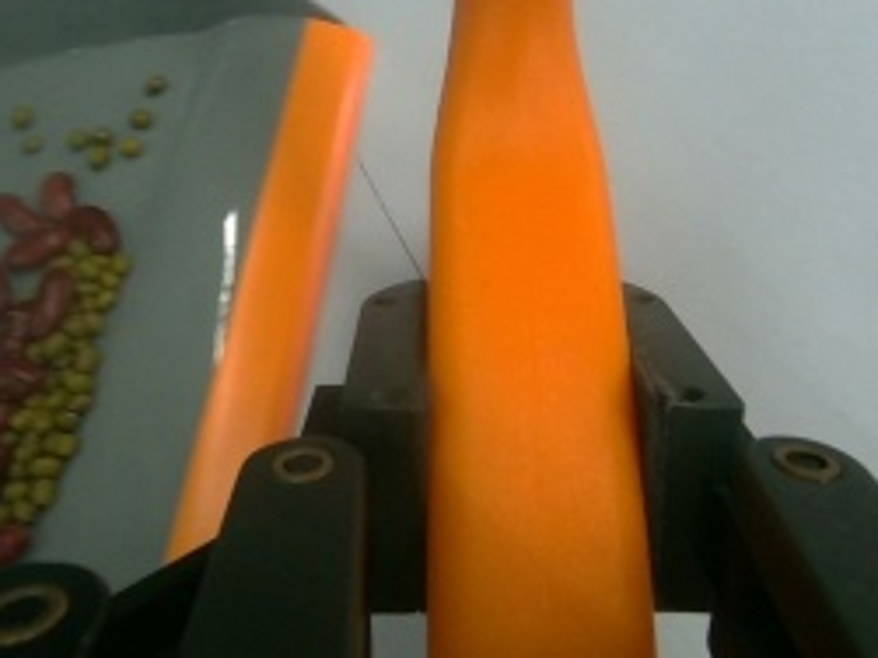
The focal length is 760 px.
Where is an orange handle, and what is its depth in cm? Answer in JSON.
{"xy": [540, 575], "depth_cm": 7.4}
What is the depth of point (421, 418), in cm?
7.8
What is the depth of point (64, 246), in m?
0.17
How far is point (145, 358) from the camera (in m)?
0.16
